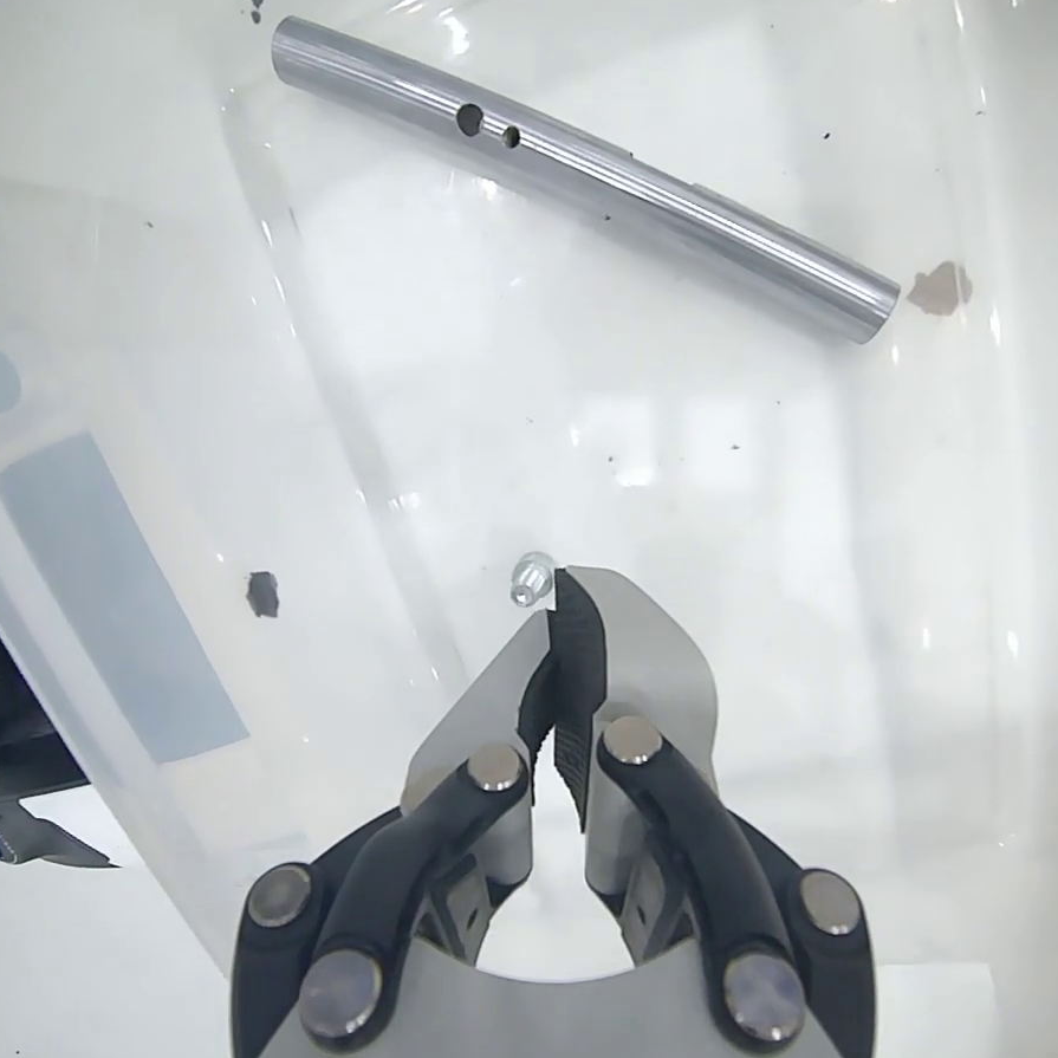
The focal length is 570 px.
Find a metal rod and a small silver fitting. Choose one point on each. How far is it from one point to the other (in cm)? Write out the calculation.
Metal rod: pixel (583, 182), depth ≈ 12.7 cm
Small silver fitting: pixel (532, 576), depth ≈ 17.2 cm
Difference in the image plane ≈ 9.3 cm
Depth difference = 17.2 - 12.7 = 4.5 cm
Straight-line distance = √(difference in the image plane² + depth difference²) = √(9.3² + 4.5²) = 10.3 cm
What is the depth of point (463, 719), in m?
0.094
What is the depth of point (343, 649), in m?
0.191
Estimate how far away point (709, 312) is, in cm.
14.2
